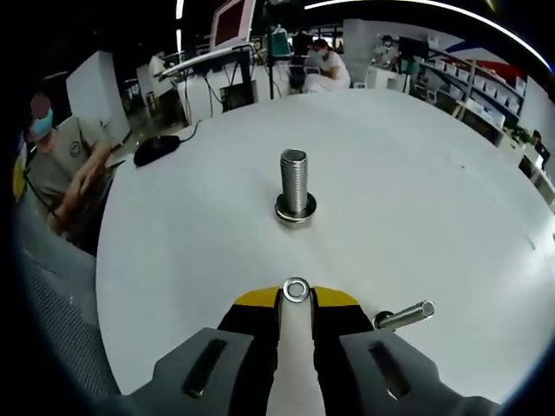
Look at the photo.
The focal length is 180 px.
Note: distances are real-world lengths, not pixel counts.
distance from the spot at (143, 210) to the spot at (153, 300) is roughly 5 inches
The depth of the spot at (206, 229) is 6 inches.
The distance between the lens and the spot at (153, 300) is 4 inches.
